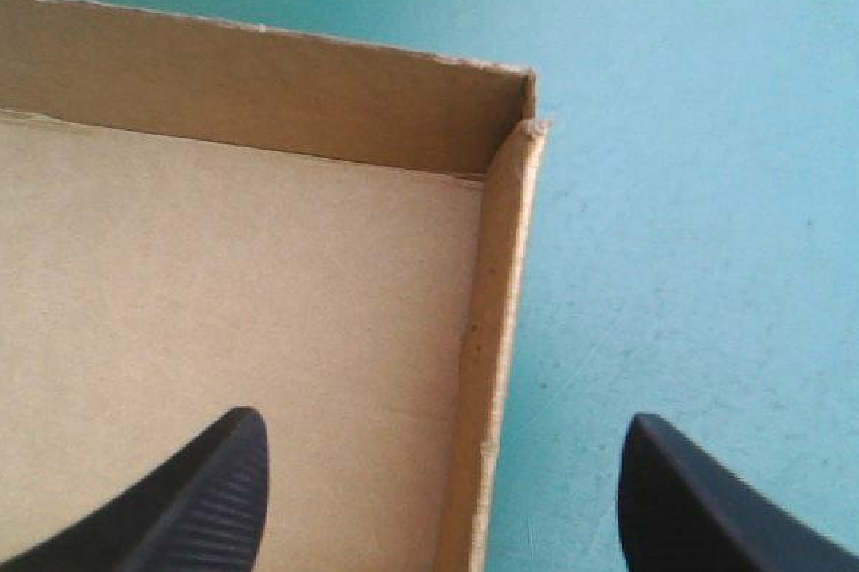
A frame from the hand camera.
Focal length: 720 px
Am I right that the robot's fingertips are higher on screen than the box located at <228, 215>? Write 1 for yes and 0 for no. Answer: 0
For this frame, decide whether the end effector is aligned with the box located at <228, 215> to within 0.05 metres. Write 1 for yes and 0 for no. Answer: 0
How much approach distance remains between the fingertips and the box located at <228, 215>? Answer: around 0.169 metres
